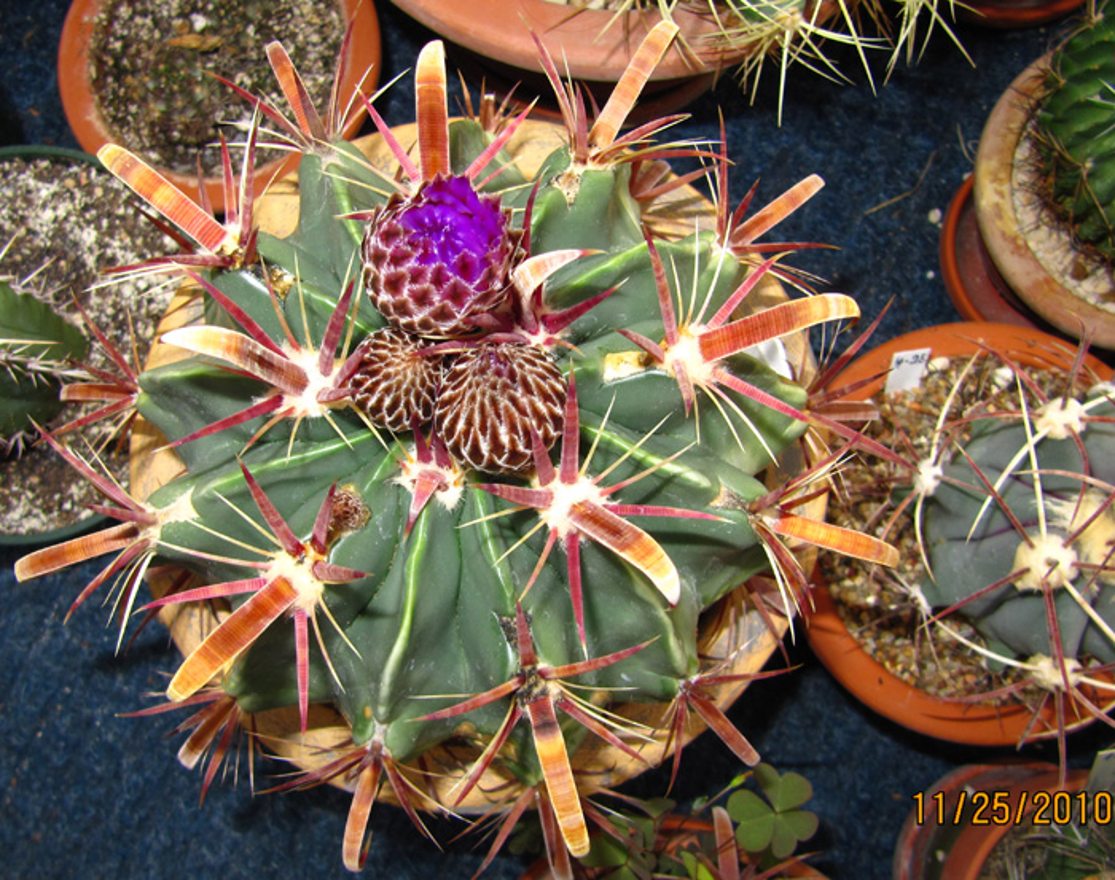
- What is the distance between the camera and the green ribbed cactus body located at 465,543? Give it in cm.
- 34.3 centimetres
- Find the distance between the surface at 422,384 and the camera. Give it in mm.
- 325 millimetres
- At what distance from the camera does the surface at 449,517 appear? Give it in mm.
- 339 millimetres
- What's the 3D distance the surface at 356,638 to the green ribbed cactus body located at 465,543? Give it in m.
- 0.040 metres
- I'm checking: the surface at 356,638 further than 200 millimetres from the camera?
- yes
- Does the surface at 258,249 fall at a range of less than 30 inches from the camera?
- yes
